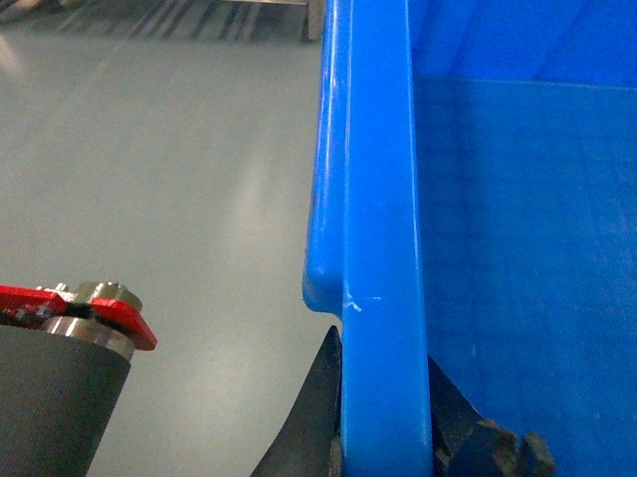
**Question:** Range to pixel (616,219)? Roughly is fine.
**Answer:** Looks like 26 centimeters.

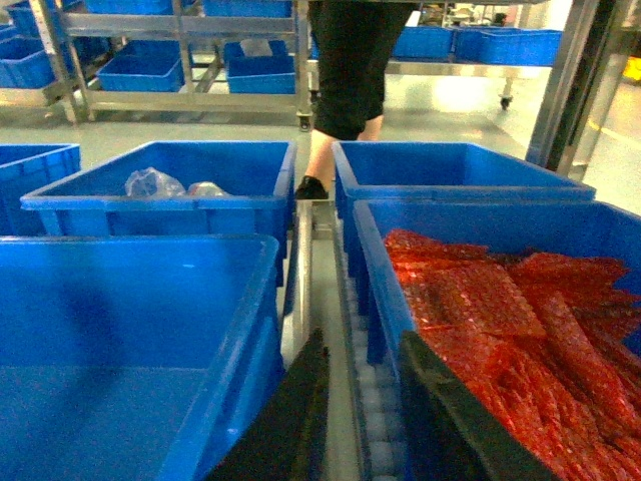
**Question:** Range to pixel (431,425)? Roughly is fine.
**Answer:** Looks like 8 centimeters.

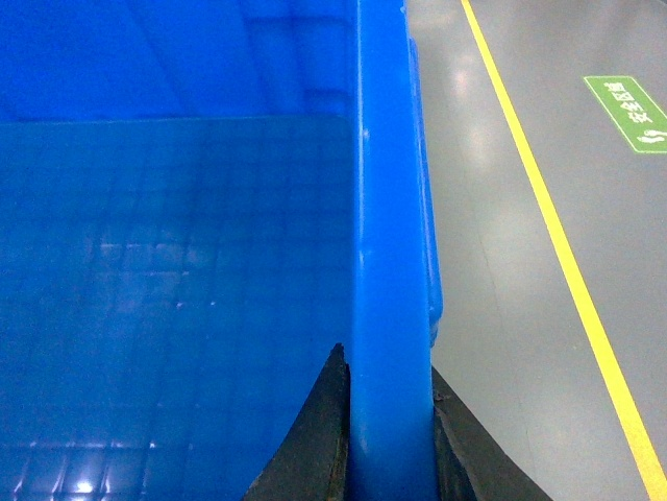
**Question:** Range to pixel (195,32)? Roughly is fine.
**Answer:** Looks like 24 centimeters.

